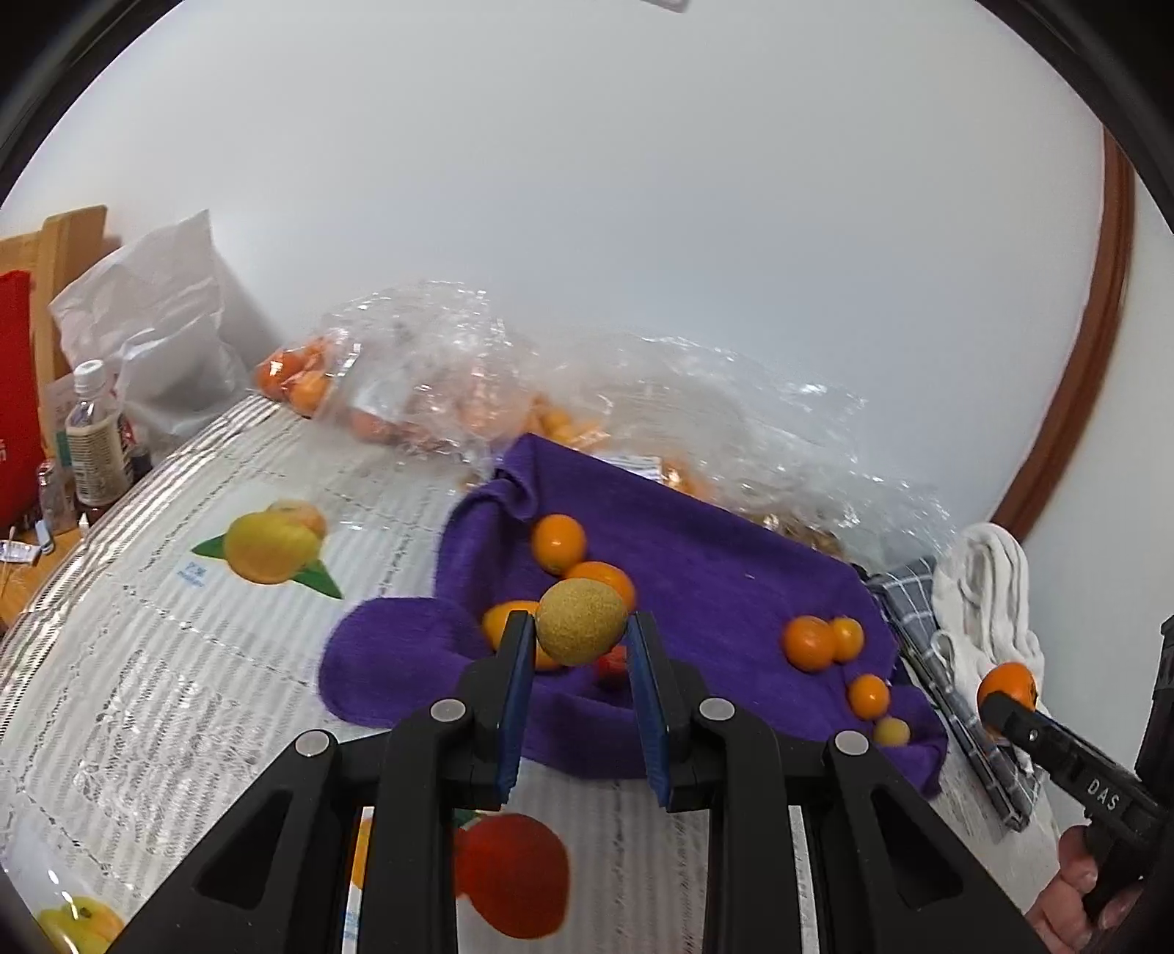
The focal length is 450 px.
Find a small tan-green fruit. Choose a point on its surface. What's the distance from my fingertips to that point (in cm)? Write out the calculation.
Where the fingertips would meet: at (579, 627), depth ≈ 13.1 cm
Small tan-green fruit: at (580, 617), depth ≈ 11.3 cm
Ahead = object depth − fingertip depth = 11.3 − 13.1 = -1.8 cm
Right of the fingertips ≈ 0.0 cm
Down from the fingertips ≈ -0.7 cm
Distance = √(ahead² + right² + down²) = √((-1.8)² + 0.0² + (-0.7)²) = 1.9 cm
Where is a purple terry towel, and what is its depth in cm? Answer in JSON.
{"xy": [719, 581], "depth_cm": 32.6}
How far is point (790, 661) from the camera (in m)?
0.273
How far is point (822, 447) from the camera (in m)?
0.385
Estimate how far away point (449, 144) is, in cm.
30.1
